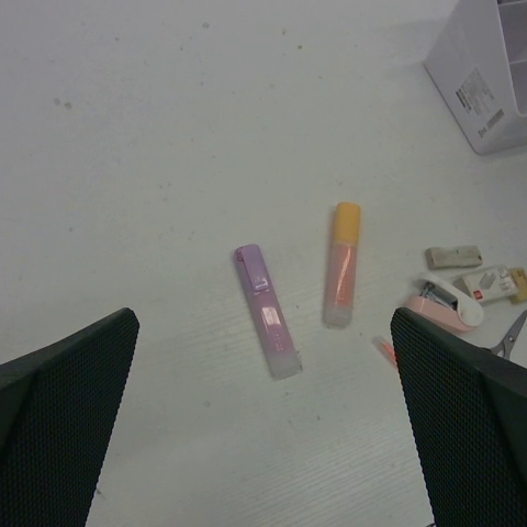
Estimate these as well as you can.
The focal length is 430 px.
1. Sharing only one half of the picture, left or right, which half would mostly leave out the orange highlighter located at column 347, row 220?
left
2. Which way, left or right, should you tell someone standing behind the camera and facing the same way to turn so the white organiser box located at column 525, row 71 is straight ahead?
right
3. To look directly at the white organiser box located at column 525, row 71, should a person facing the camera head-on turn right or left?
left
